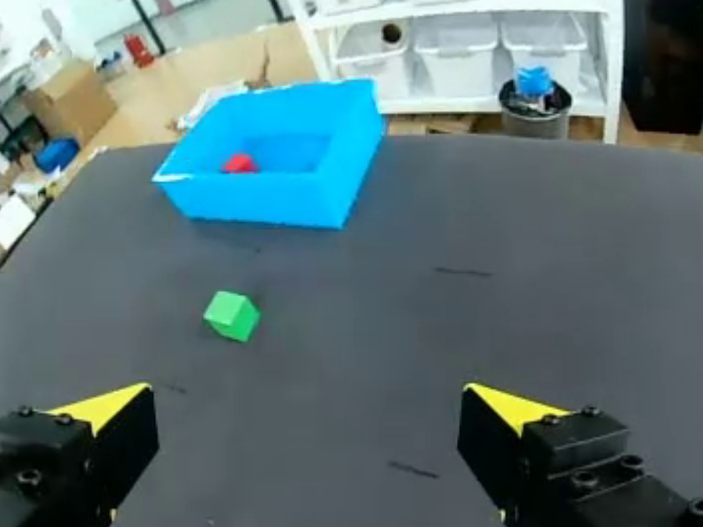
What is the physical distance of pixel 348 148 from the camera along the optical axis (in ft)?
1.296

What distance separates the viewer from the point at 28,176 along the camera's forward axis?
2.934 meters

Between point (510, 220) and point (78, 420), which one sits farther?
point (510, 220)

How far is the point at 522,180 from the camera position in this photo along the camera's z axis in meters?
0.377

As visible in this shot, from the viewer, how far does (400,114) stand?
1.687 meters

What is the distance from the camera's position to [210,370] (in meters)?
0.344

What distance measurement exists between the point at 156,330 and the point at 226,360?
0.329 feet

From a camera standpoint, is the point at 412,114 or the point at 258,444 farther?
the point at 412,114

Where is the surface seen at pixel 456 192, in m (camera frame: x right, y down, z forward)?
(0.100, -0.067, 0.392)

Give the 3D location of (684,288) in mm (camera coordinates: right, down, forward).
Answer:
(261, 23, 255)

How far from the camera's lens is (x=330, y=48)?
1.555 m

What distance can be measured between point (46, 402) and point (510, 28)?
1.672 metres

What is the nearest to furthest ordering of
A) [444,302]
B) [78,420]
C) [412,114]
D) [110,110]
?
[78,420] < [444,302] < [412,114] < [110,110]

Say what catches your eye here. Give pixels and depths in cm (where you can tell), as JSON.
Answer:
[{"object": "box", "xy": [280, 178], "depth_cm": 36.9}, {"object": "red cube", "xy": [240, 164]}]

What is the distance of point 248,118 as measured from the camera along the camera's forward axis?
531 mm

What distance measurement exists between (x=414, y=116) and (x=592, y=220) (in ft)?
4.743

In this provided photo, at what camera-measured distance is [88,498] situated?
5.9 cm

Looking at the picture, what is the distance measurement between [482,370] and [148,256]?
39.2cm
